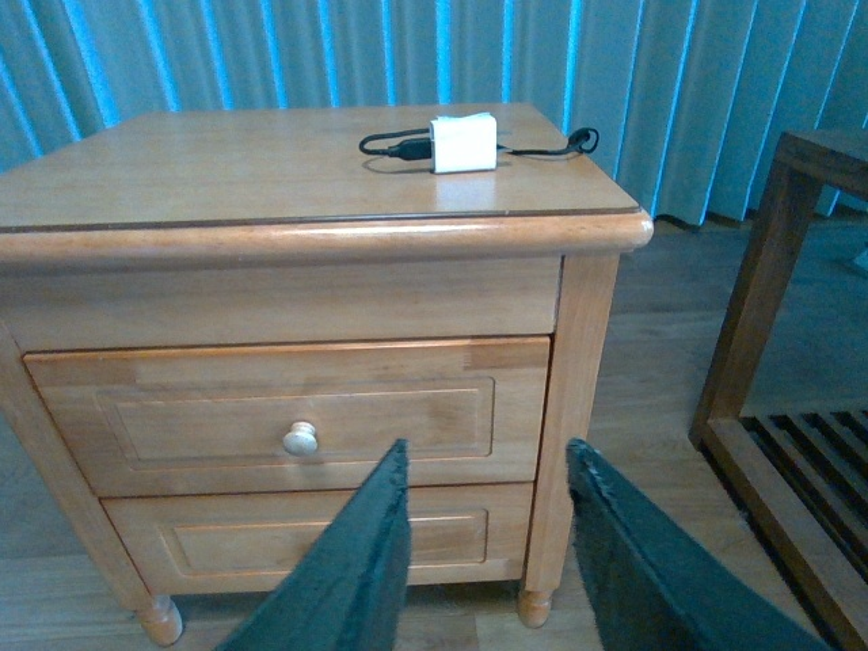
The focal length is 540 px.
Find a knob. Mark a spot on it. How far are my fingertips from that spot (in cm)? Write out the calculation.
Where the fingertips would meet: at (477, 453), depth ≈ 10.0 cm
Knob: at (300, 438), depth ≈ 39.1 cm
Ahead = object depth - fingertip depth = 39.1 - 10.0 = 29.1 cm
Right of the fingertips ≈ -10.5 cm
Down from the fingertips ≈ 5.5 cm
Total distance = √(ahead² + right² + down²) = √(29.1² + (-10.5)² + 5.5²) = 31.4 cm
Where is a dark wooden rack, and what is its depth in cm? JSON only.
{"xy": [754, 292], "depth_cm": 69.6}
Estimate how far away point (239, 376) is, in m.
0.38
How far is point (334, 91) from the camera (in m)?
1.32
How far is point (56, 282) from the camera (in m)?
0.34
